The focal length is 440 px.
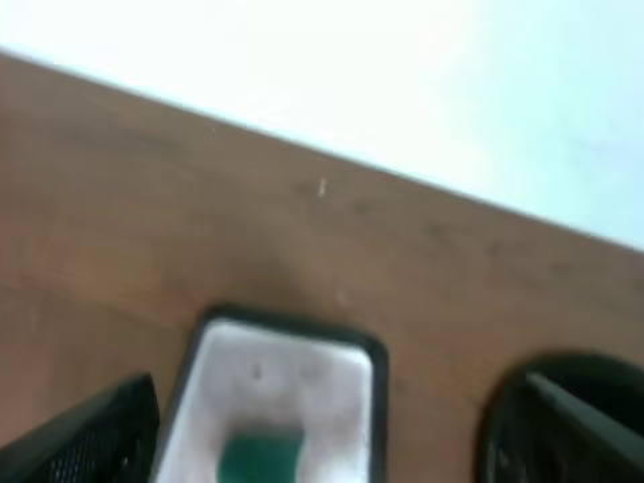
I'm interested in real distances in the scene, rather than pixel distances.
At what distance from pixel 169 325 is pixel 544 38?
1.725 ft

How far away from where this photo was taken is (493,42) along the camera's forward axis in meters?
0.514

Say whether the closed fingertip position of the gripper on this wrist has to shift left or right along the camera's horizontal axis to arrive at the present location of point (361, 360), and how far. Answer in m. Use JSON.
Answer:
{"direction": "right", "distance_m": 0.038}

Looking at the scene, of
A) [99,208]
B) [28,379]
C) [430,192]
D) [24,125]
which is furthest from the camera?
[430,192]

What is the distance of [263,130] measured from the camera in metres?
0.658

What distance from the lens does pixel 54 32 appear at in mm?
605

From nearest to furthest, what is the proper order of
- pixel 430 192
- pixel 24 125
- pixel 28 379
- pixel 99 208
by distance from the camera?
pixel 28 379 → pixel 99 208 → pixel 24 125 → pixel 430 192

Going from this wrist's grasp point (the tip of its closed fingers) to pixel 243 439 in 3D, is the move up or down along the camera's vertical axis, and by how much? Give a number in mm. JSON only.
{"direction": "down", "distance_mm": 132}

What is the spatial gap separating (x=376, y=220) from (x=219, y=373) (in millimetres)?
295

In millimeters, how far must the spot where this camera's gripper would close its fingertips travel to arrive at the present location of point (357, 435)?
331

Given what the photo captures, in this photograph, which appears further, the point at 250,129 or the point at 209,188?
the point at 250,129

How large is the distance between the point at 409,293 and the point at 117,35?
0.515 m

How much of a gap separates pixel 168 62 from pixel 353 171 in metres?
0.298

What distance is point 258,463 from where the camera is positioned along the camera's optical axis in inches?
13.67

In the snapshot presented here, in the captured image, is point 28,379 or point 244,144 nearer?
point 28,379

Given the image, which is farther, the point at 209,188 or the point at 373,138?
the point at 373,138

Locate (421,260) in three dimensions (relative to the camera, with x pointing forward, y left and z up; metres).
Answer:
(0.566, -0.131, -0.026)

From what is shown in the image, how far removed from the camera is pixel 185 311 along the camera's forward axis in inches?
17.48

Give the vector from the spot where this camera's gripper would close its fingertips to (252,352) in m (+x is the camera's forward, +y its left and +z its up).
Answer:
(0.326, 0.068, -0.072)

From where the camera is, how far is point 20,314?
0.404 metres

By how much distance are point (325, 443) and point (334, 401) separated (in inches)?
1.52

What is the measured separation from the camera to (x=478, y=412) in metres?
0.446

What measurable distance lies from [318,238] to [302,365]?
177 mm

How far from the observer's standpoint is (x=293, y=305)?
1.567 feet

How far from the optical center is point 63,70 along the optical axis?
641mm

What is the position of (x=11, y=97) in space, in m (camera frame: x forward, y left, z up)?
(0.581, 0.408, 0.190)

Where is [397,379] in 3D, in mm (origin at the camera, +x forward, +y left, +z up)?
(450, -79, -143)
